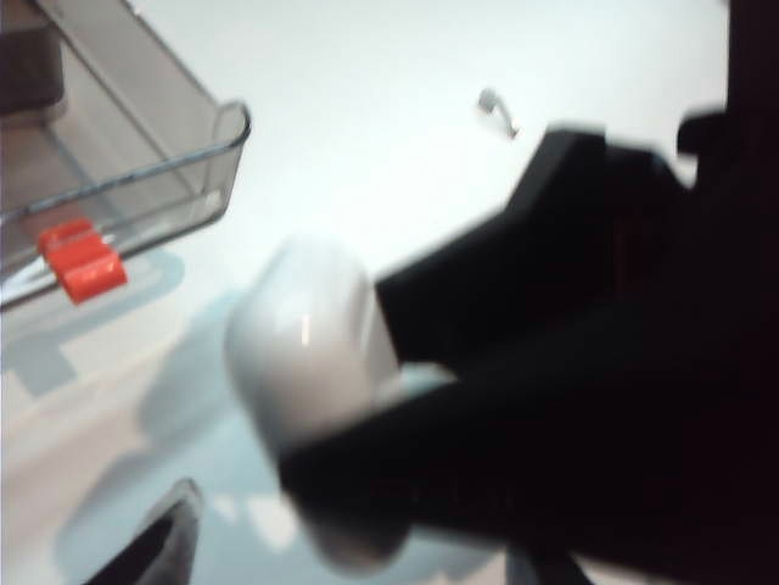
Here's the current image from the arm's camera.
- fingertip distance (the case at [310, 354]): 3.4 centimetres
